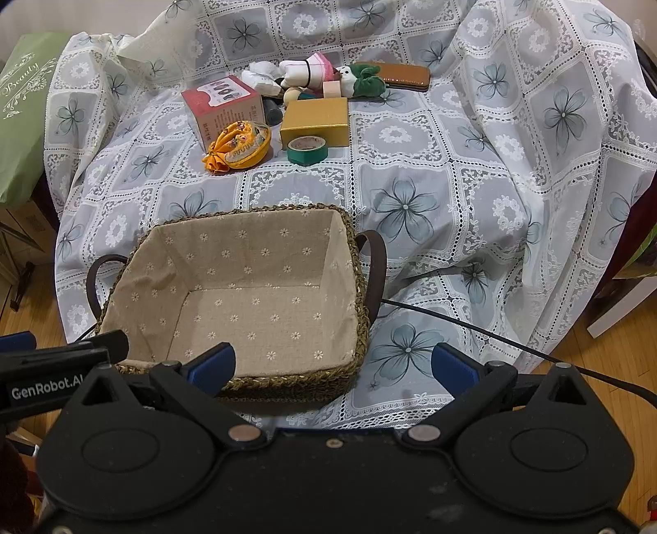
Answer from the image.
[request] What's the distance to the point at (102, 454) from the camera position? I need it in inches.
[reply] 1.6 in
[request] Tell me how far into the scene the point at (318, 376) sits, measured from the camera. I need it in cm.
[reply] 19.6 cm
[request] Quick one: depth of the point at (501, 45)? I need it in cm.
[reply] 32.0 cm
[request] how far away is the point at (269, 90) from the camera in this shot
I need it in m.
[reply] 0.419 m
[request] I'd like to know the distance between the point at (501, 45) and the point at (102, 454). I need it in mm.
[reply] 563 mm
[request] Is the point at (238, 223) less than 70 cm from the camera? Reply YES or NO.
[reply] YES
